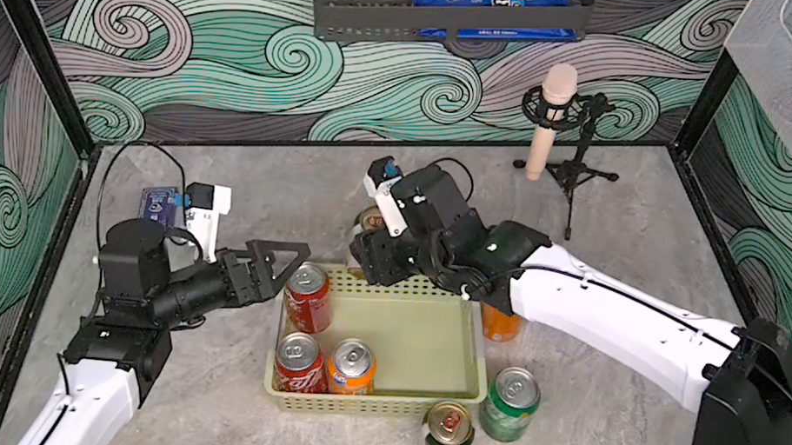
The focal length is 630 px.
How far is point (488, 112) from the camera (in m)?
1.213
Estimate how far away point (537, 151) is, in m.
1.039
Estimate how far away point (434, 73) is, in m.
1.158
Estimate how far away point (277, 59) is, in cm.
114.5
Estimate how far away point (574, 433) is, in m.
0.878
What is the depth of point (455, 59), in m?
1.150
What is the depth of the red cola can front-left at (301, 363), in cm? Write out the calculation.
Opposite edges: (301, 331), (301, 395)
Actual size ≈ 8.2 cm
Size in pixels = 395 − 331 = 64 px
Distance = focal length × actual size / size in pixels = 630 × 8.2 / 64 = 80.7 cm
